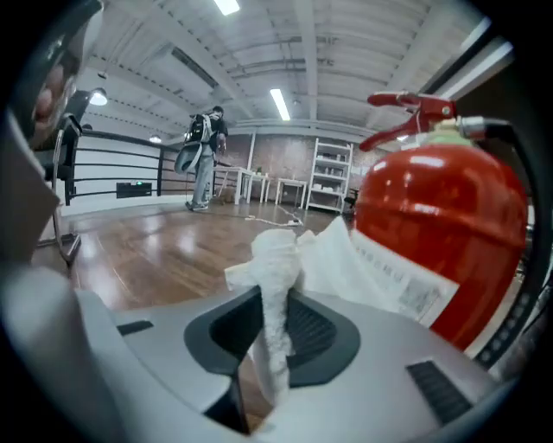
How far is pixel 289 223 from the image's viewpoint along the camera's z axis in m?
1.494

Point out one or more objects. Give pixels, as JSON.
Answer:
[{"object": "cloth", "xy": [275, 285]}]

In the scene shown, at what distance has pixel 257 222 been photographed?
4.617 ft

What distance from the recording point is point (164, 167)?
1847 millimetres

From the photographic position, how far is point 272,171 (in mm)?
4129

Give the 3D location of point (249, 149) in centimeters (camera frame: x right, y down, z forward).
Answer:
(-92.0, -242.8, 415.1)

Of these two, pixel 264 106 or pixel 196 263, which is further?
pixel 264 106

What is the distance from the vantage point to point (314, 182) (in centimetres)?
369.6

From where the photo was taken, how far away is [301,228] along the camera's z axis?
138.5 centimetres

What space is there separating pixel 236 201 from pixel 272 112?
10.467 ft

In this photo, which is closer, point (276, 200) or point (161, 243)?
point (161, 243)

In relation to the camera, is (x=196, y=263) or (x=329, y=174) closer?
(x=196, y=263)

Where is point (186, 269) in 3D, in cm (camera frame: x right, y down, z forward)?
(-37.9, 21.1, 46.9)

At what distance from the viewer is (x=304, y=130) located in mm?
3589

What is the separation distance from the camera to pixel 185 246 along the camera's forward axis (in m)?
0.657

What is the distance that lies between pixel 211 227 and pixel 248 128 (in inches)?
173.35

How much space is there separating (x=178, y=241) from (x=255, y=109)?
4429 millimetres

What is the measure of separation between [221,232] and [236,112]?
438.8 cm
